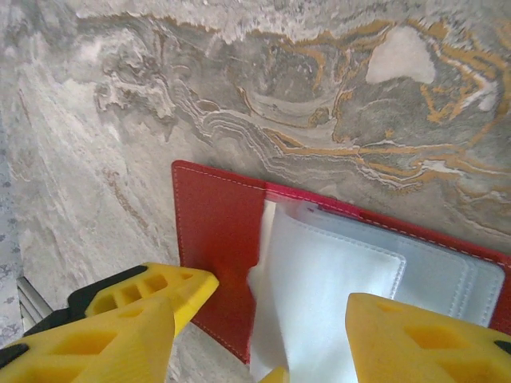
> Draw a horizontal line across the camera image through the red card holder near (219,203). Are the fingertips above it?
No.
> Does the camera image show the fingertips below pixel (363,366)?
No.
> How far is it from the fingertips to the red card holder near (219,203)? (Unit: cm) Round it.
8 centimeters.
